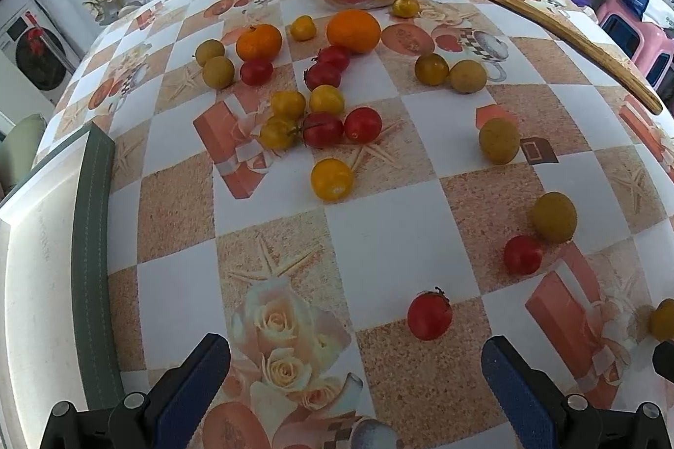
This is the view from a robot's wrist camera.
The horizontal direction the small red tomato at (428, 318) must move in the image to reach the smaller orange at (259, 41) is left.
Against the small red tomato at (428, 318), in depth from the camera, the smaller orange at (259, 41) is farther.
The way the yellow tomato at (330, 176) must go, vertically in the frame, to land at the smaller orange at (259, 41) is up.
